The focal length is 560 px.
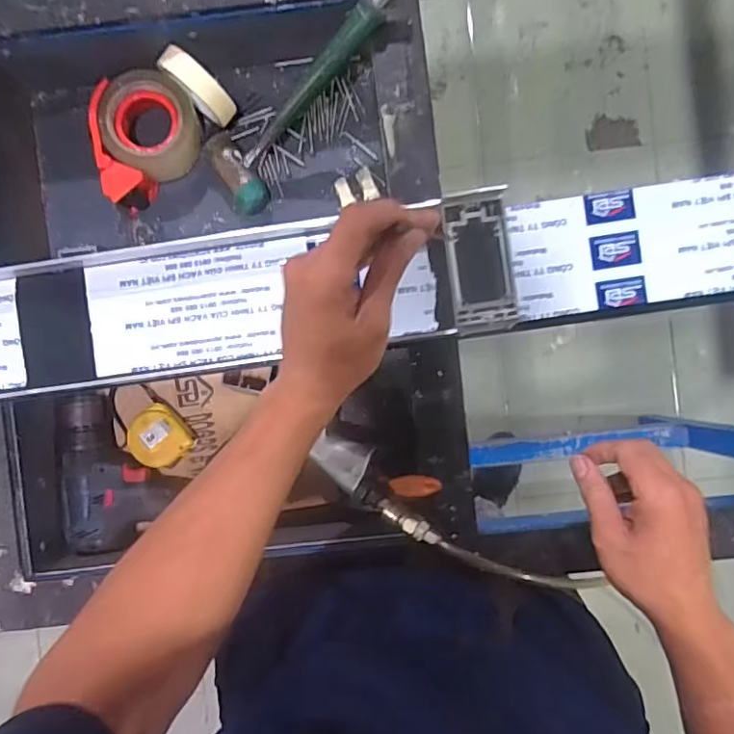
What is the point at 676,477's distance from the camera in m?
0.42

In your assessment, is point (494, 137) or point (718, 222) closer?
point (718, 222)

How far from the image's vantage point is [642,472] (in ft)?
1.39

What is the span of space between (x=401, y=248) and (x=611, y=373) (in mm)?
1172

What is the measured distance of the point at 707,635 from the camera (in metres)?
0.37

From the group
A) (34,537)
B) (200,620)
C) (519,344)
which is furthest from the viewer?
(519,344)

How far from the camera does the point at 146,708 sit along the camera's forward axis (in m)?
0.30

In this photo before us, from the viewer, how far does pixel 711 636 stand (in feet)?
1.22

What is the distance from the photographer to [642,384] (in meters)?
1.39

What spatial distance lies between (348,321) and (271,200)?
39.3cm

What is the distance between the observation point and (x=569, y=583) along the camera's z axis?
0.54 m

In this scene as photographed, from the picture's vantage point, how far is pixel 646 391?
4.546ft

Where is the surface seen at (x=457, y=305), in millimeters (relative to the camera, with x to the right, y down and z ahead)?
(75, -51, 472)

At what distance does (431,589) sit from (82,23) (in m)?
0.65

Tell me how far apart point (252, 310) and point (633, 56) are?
137.5 centimetres

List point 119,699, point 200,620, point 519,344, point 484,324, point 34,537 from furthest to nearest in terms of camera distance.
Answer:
1. point 519,344
2. point 34,537
3. point 484,324
4. point 200,620
5. point 119,699

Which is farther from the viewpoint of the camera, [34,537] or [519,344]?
[519,344]

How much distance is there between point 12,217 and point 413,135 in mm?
446

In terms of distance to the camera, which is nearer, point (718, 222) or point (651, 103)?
point (718, 222)

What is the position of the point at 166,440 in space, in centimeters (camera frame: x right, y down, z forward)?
(-23.3, 8.6, 64.1)

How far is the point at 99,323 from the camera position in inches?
20.06

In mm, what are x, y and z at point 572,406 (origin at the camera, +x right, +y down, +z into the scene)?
(497, 98, 1370)

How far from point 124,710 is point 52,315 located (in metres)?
0.35
